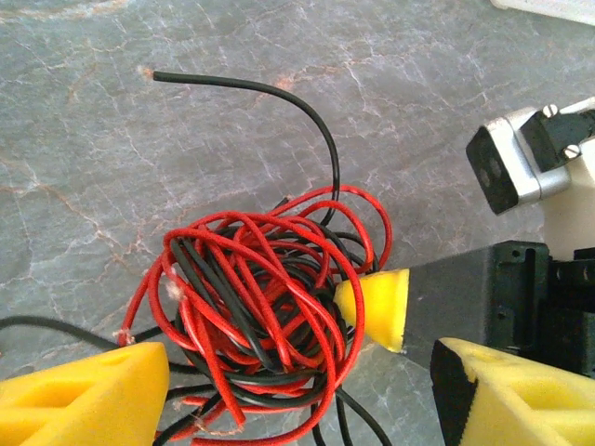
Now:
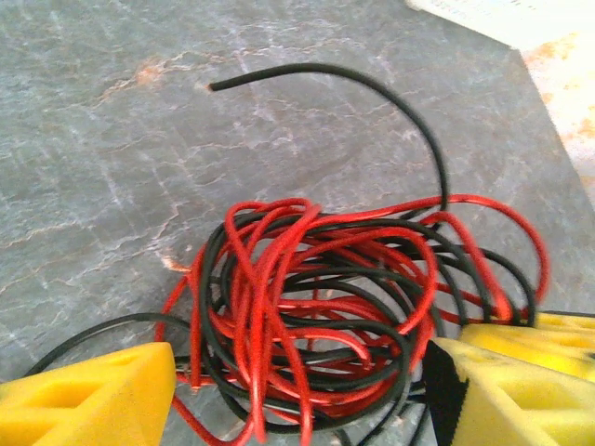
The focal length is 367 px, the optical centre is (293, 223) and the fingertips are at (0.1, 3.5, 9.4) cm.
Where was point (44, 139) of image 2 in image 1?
[221, 133]
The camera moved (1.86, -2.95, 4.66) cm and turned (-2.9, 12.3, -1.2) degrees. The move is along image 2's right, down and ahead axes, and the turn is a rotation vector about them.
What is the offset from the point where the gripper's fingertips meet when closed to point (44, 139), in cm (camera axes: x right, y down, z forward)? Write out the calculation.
Same point in image 1: (221, 133)
Lens distortion: small
Without the rotation = (221, 133) rotated by (2.9, -12.3, 1.2) degrees = (135, 103)
Parallax in x = 135 - 44 = 91 px
Pixels from centre = 135 - 293 = -158 px
Depth = (focal length * move right - pixels from centre * move ahead) / parallax = (367 * 1.86 - (-158) * 4.66) / 91 = (682.62 - (-736.28)) / 91 = 1418.9 / 91 = 15.6 cm
Right of the camera = (x - centre x) * depth / focal length = (44 - 293) * 15.6 / 367 = -10.6 cm
Down from the camera = (y - centre y) * depth / focal length = (139 - 223) * 15.6 / 367 = -3.6 cm
Offset = (right, down, depth) - fingertips = (-10.6, -3.6, 15.6) - (0.1, 3.5, 9.4) = (-10.7, -7.1, 6.2) cm
If I closed now, would that point be between the fingertips? no
